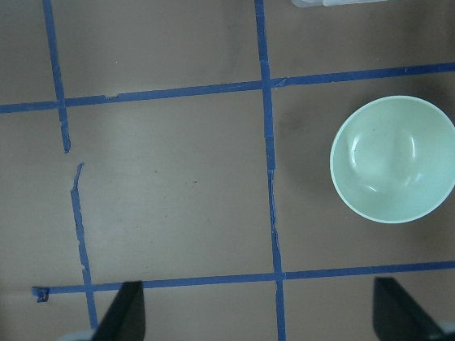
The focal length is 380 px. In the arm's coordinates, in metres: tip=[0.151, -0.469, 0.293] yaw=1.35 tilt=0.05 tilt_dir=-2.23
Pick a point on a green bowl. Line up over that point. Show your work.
Green bowl: at (395, 157)
Where the gripper would land: (249, 176)
Offset right in the image ≈ 0.170 m
Offset up in the image ≈ 0.020 m
Image right, in the arm's axes = (cos(yaw), sin(yaw)) = (cos(1.35), sin(1.35)) = (0.219, 0.976)
Image up, in the arm's axes = (-sin(yaw), cos(yaw)) = (-0.976, 0.219)
Move = offset right * image right + offset up * image up = 0.170 * (0.219, 0.976) + 0.020 * (-0.976, 0.219) = (0.018, 0.170) m
Target = tip + move = (0.151, -0.469) + (0.018, 0.170) = (0.169, -0.299) m
Distance to move = sqrt(0.018^2 + 0.170^2) = 0.171 m
Already lined up (within 0.02 m)? 0.171 >= 0.02, so no
